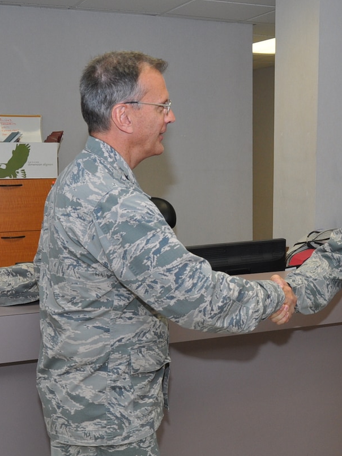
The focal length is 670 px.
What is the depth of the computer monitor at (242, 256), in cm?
256.6
